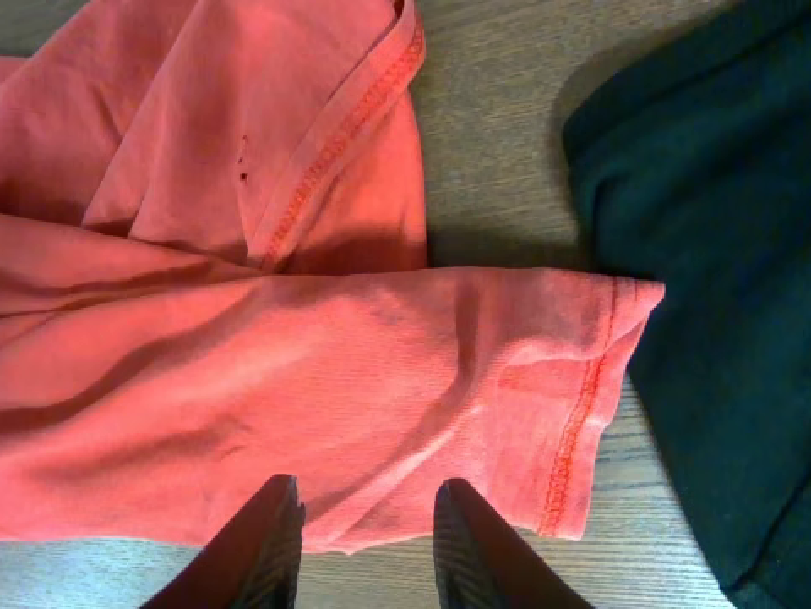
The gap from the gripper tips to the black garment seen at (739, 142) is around 0.15 meters.
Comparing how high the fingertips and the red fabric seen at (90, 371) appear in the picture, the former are lower.
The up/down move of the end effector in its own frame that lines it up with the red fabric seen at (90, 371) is 0.05 meters down.
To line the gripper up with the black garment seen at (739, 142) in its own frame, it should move 0.11 meters right and 0.05 meters up.
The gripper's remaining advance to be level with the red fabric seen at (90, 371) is 0.13 meters.
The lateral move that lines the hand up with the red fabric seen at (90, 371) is 0.12 meters left.
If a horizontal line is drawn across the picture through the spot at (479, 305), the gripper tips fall below it.
